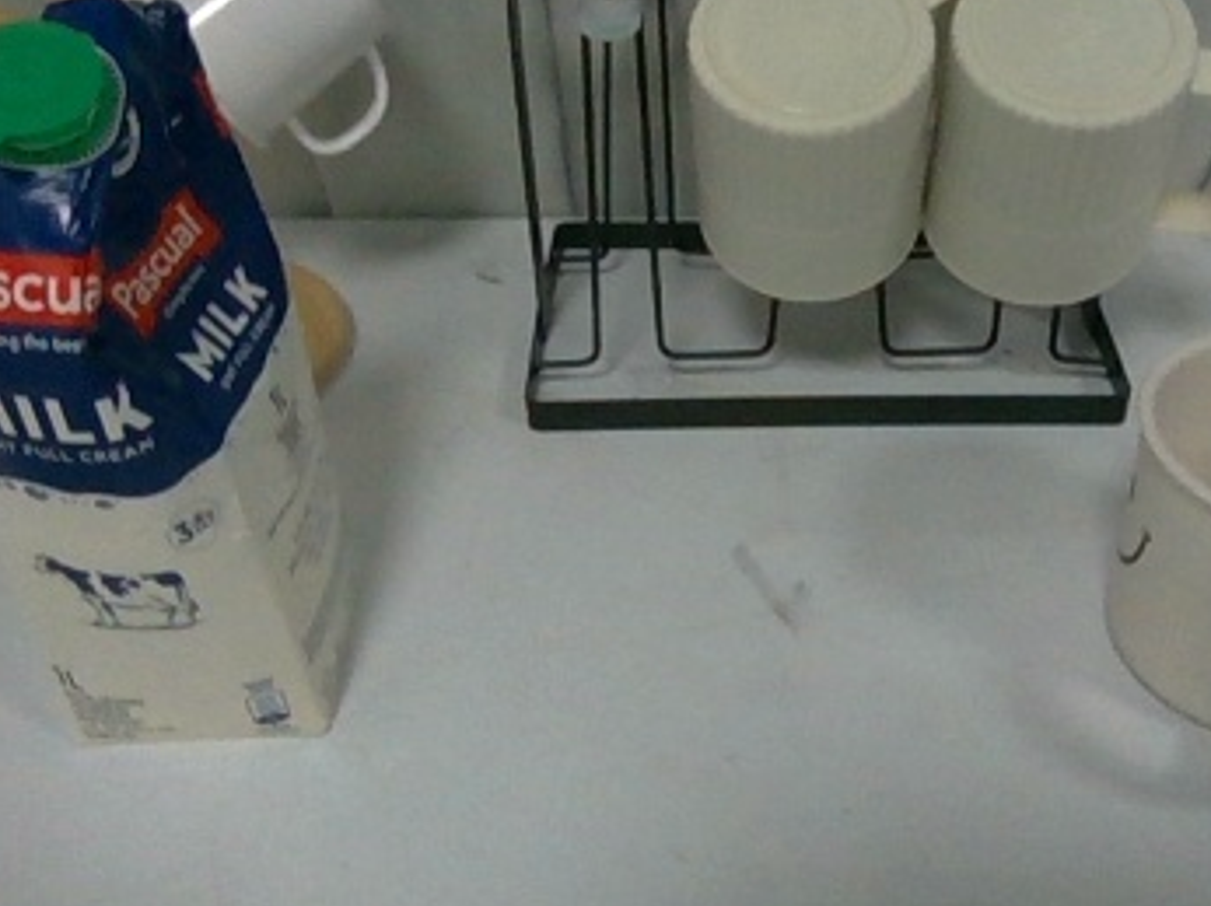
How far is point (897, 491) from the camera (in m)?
0.482
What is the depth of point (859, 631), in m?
0.453
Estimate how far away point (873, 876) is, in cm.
37.3
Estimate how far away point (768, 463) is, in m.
0.515
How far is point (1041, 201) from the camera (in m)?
0.437
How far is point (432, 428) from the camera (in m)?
0.540
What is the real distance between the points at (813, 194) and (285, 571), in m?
0.190
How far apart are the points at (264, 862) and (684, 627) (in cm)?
15.0
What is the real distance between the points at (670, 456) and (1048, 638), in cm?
15.4
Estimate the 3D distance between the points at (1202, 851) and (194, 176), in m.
0.328
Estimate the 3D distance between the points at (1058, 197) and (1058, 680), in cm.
15.4
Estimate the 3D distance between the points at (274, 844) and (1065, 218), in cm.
29.9
